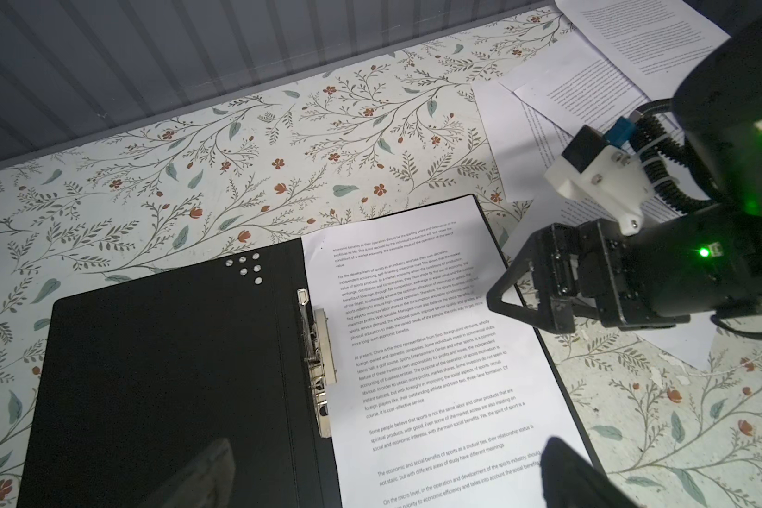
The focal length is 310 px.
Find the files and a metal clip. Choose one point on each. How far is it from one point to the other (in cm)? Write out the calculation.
Files: pixel (421, 337), depth ≈ 31.2 cm
Metal clip: pixel (318, 351), depth ≈ 30.6 cm
Gap in the image plane ≈ 10.2 cm
Depth gap = 31.2 − 30.6 = 0.6 cm
Total distance = √(gap in the image plane² + depth gap²) = √(10.2² + 0.6²) = 10.2 cm
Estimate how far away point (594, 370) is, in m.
0.297
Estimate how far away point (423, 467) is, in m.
0.267
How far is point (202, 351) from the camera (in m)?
0.314
